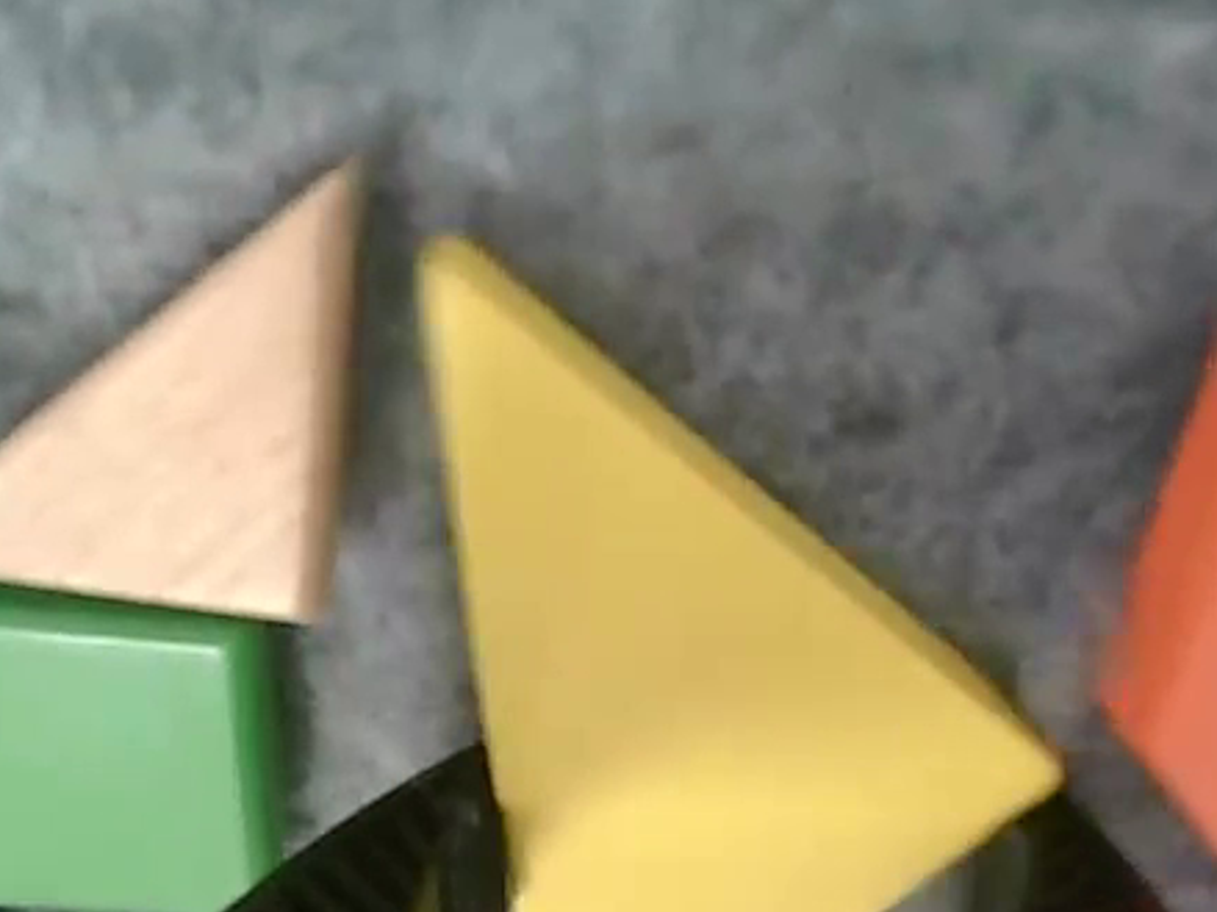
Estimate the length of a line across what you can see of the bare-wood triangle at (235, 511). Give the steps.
Physical size ~ 2.4 cm
Edge pixels: (106, 355), (317, 609)
Size in the image = sqrt((317 - 106)**2 + (609 - 355)**2) = 330 px
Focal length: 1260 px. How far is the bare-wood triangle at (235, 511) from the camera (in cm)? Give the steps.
Distance from the camera = focal length * physical size / size in the image = 1260 * 2.4 / 330 = 9.2 cm
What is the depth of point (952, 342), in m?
0.090
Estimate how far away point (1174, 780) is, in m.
0.100
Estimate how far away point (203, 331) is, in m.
0.085
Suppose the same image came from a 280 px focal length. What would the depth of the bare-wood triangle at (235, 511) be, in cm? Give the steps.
Distance from the camera = focal length * physical size / size in the image = 280 * 2.4 / 330 = 2.0 cm
